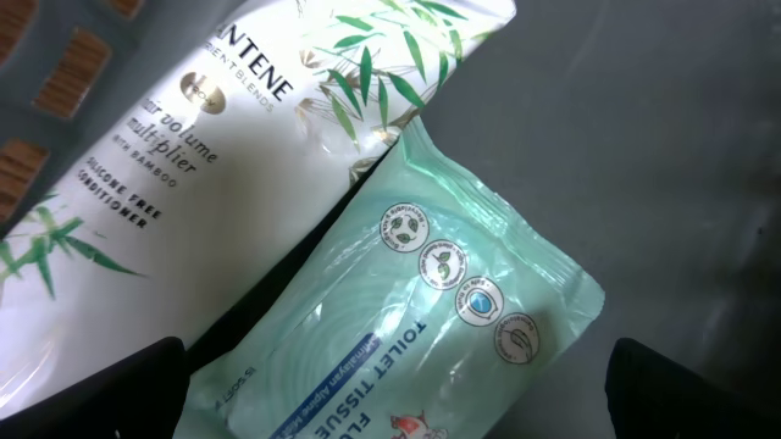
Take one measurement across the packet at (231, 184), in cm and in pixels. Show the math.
Physical size ≈ 5.3 cm
Opposite edges: (145, 96), (292, 246)
Apparent size = √((292 − 145)² + (246 − 96)²) = 210 px
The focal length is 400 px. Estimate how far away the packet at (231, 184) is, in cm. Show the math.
Depth = focal length × physical size ÷ apparent size = 400 × 5.3 ÷ 210 = 10.1 cm
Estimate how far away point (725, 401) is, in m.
0.065
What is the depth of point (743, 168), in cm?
13.5
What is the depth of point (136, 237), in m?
0.096
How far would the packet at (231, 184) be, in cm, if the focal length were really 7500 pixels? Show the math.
Depth = focal length × physical size ÷ apparent size = 7500 × 5.3 ÷ 210 = 189.3 cm
